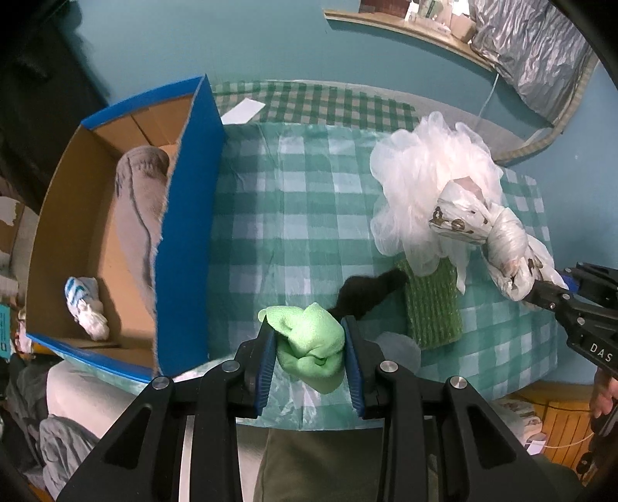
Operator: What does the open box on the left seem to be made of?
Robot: Cardboard
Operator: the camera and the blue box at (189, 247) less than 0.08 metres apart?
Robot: nope
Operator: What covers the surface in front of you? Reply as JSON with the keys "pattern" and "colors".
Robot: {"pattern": "checkered", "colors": ["green", "white"]}
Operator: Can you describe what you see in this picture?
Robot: My gripper holds a light green cloth above a table with a checkered cover, where there is an open box with a sock-like grey item inside, along with some other fabric items, while another gripper on the right holds a whitish patterned cloth.
